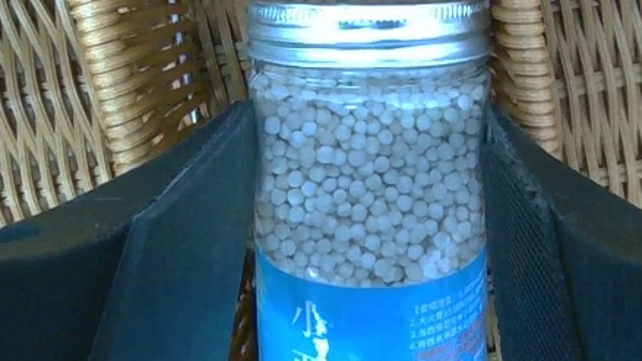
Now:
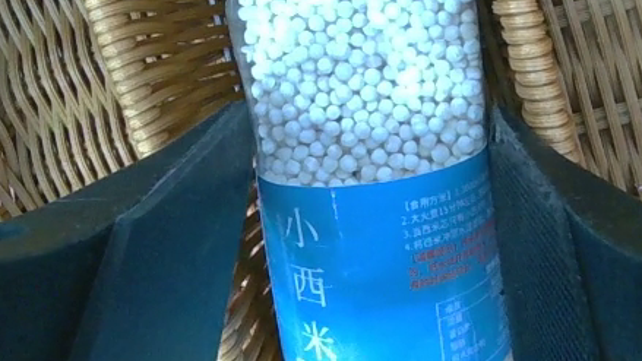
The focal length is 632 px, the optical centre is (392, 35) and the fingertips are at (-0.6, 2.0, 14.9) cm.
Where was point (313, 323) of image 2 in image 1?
out of view
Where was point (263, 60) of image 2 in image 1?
[290, 157]
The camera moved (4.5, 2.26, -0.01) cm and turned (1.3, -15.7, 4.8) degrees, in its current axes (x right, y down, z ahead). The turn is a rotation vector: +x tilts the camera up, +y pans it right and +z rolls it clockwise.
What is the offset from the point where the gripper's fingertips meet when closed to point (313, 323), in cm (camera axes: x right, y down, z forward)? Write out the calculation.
In image 1: out of view, so can't triangulate
Estimated depth ≈ 13.3 cm
Right of the camera = (x − centre x) × depth / focal length = (313 − 392) × 13.3 / 632 = -1.7 cm
Down from the camera = (y − centre y) × depth / focal length = (323 − 35) × 13.3 / 632 = 6.1 cm
From the fingertips = (right, down, depth) − fingertips = (-1.7, 6.1, 13.3) − (-0.6, 2.0, 14.9) = (-1.1, 4.1, -1.6) cm
Between the fingers? maybe
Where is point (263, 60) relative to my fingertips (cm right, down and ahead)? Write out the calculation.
In image 1: (290, 157)
Lens distortion: small
With the camera's turn undone = (290, 157) rotated by (-1.3, 15.7, -4.8) degrees = (475, 172)
Shift in x = 475 − 263 = 212 px
Pixels from centre = 475 − 392 = 83 px
Depth = (focal length × move right − pixels from centre × move ahead) / shift = (632 × 4.5 − 83 × (-0.01)) / 212 = (2844 − (-0.83)) / 212 = 2844.83 / 212 = 13.4 cm
Right of the camera = (x − centre x) × depth / focal length = (263 − 392) × 13.4 / 632 = -2.7 cm
Down from the camera = (y − centre y) × depth / focal length = (60 − 35) × 13.4 / 632 = 0.5 cm
From the fingertips = (right, down, depth) − fingertips = (-2.7, 0.5, 13.4) − (-0.6, 2.0, 14.9) = (-2.1, -1.5, -1.5) cm
Between the fingers? no
